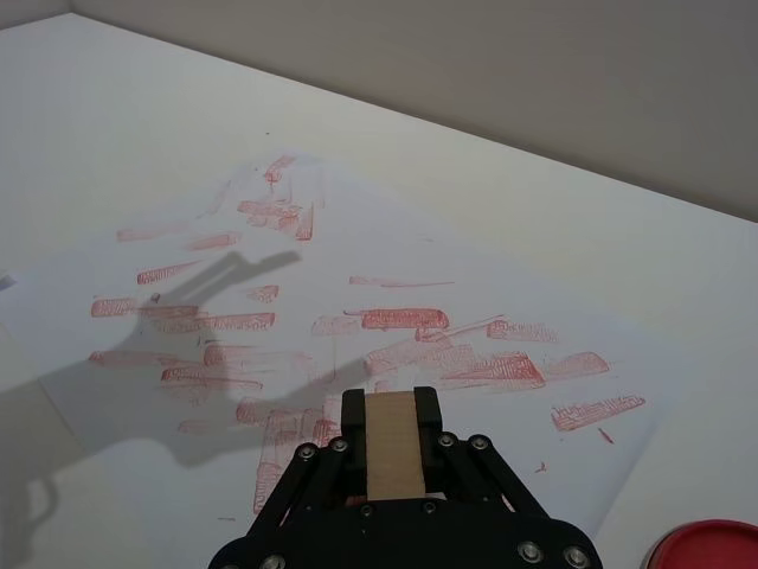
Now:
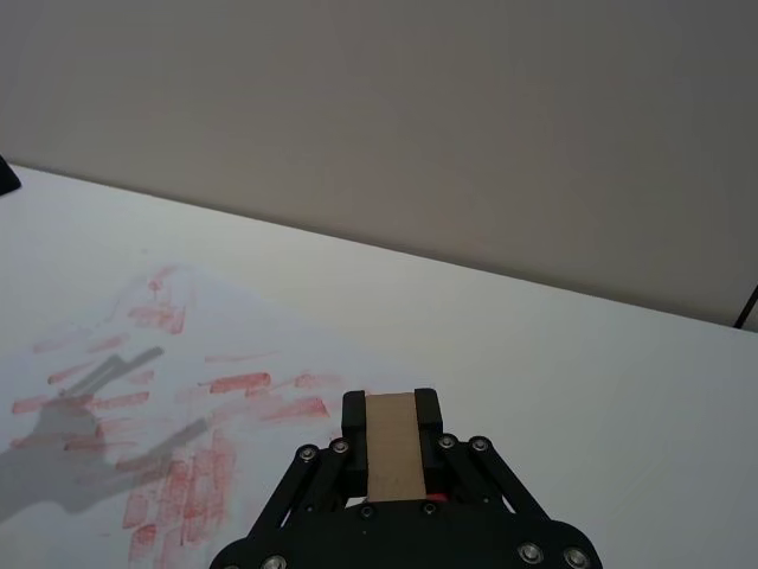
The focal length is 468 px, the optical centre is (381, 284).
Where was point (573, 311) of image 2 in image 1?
out of view
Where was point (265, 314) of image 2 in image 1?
[425, 231]
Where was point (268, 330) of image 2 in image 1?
[433, 251]
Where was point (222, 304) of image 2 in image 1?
[363, 209]
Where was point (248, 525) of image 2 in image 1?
hidden
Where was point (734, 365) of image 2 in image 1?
out of view
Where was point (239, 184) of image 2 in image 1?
[376, 65]
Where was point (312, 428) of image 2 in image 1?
[522, 401]
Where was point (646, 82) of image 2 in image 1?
out of view
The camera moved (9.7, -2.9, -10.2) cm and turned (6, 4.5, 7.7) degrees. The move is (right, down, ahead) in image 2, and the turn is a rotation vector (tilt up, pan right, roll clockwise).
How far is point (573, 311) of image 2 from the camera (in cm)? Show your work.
Match in image 1: out of view, so can't triangulate
Estimated depth ~ 36.7 cm
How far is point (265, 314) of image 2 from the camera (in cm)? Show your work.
Match in image 1: (425, 231)
Lens distortion: small
Without the rotation = (425, 231) rotated by (-6, -4.5, -7.7) degrees = (384, 277)
Shift in x = 384 - 265 = 119 px
Pixels from centre = 384 - 381 = 3 px
Depth = (focal length * move right - pixels from centre * move ahead) / shift = (468 * 9.7 - 3 * (-10.2)) / 119 = (4539.6 - (-30.6)) / 119 = 4570.2 / 119 = 38.4 cm
